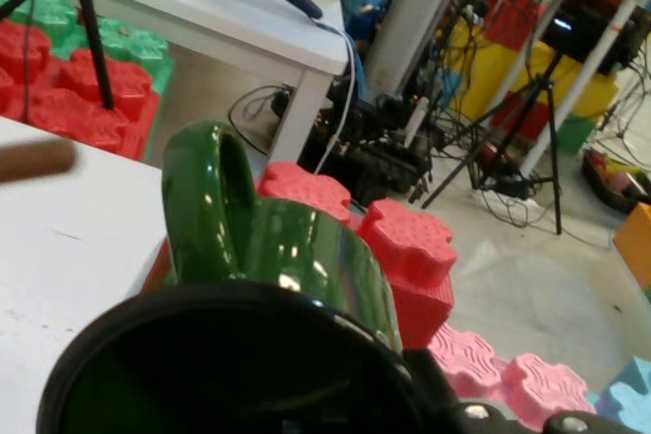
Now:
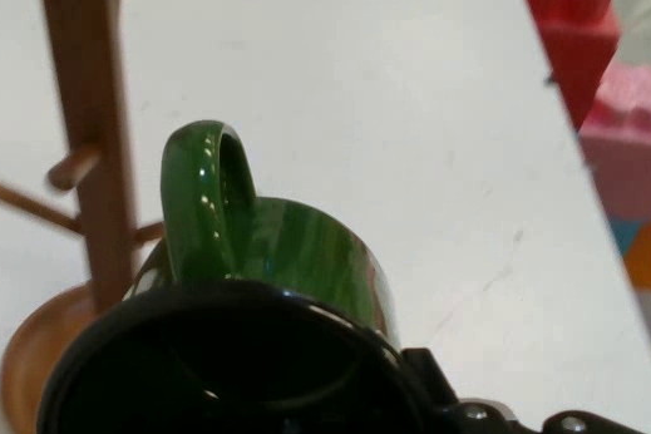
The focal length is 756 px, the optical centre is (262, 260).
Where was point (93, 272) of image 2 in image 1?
out of view
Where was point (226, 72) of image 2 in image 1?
[50, 264]
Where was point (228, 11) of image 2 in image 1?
[72, 198]
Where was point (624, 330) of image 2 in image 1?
out of view
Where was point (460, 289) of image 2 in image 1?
out of view
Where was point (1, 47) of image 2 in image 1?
out of view
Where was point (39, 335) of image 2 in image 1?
out of view
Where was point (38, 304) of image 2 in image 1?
out of view
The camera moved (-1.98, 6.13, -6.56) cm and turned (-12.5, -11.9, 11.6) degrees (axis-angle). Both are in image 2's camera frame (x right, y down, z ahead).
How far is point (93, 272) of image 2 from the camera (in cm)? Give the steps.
In image 1: out of view, so can't triangulate
Estimated depth ≈ 35.7 cm
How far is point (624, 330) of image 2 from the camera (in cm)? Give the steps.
In image 1: out of view, so can't triangulate
Estimated depth ≈ 50.6 cm
